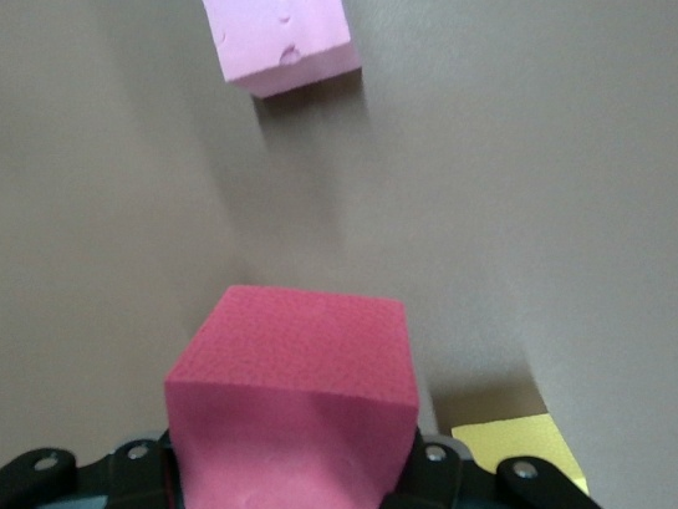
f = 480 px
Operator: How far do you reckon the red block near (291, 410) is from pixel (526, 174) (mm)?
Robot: 210 mm
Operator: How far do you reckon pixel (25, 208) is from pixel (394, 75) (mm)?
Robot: 245 mm
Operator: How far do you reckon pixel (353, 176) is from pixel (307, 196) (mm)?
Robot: 29 mm
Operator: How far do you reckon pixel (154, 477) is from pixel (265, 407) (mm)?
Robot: 27 mm
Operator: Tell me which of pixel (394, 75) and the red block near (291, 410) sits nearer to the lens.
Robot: The red block near (291, 410)
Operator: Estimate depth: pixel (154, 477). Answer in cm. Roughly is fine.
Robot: 10 cm
